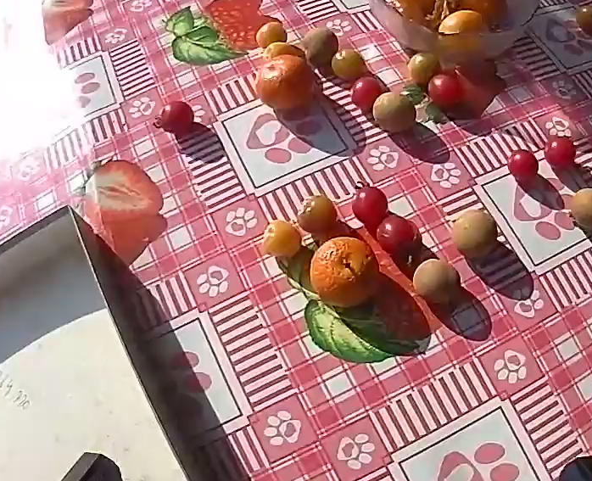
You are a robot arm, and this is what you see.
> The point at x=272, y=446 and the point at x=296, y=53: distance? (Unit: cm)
26.3 cm or so.
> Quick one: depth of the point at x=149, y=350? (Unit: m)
It's about 0.291 m away.
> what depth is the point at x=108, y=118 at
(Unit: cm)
The camera is 36.7 cm from the point at x=108, y=118.
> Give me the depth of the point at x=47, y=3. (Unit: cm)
I'd say 44.1 cm.
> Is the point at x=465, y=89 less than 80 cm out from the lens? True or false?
true
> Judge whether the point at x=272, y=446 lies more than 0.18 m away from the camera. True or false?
true
